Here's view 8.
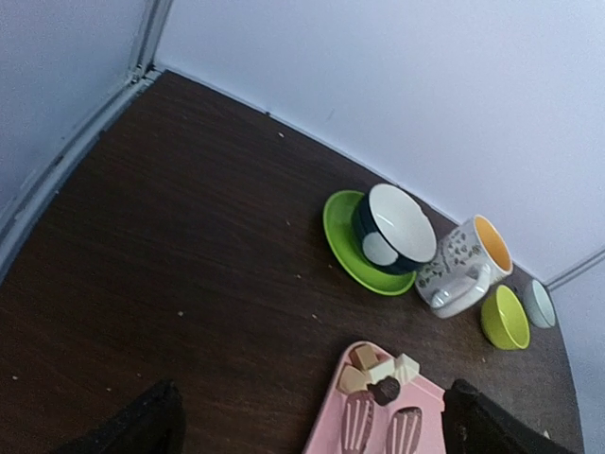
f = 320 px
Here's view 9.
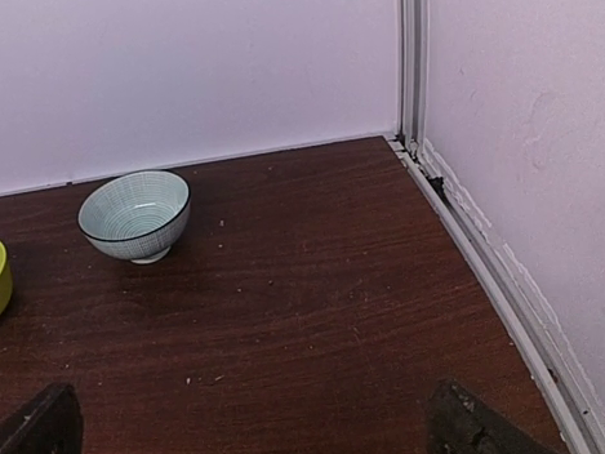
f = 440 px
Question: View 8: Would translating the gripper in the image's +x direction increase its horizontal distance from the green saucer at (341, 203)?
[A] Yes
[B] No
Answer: B

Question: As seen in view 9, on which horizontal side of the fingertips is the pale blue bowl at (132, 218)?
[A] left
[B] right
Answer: A

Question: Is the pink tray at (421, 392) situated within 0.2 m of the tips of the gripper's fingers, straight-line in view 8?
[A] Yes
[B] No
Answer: B

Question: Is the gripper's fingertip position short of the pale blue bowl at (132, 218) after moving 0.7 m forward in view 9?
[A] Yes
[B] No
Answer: B

